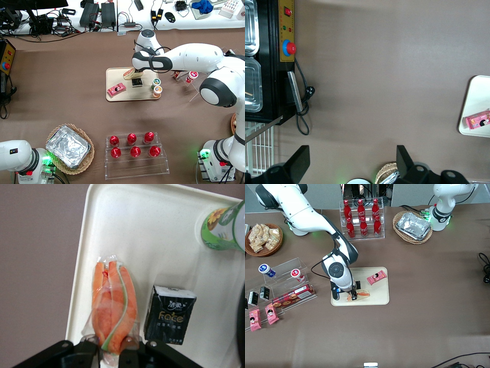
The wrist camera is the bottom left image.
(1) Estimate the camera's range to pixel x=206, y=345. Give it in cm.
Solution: approx. 22.6 centimetres
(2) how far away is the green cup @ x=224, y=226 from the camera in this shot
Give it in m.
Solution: approx. 0.141 metres
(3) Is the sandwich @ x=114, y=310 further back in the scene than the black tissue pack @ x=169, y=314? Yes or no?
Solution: no
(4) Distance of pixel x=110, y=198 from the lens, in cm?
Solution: approx. 18.1 centimetres
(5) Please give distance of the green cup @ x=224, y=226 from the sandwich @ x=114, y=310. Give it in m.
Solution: approx. 0.131 metres
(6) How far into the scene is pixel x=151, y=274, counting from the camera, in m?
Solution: approx. 0.202 metres
